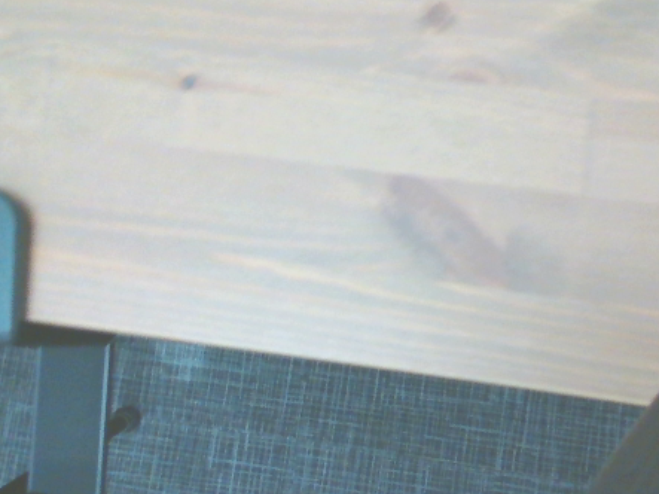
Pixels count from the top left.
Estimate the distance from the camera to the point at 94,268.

roughly 0.407 metres

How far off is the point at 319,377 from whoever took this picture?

roughly 1.170 metres

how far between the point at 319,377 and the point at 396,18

roughly 0.817 metres

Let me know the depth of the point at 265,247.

roughly 0.397 metres

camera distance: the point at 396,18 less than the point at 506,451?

yes

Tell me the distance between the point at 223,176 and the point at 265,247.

roughly 0.037 metres

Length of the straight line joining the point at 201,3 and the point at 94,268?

roughly 0.128 metres

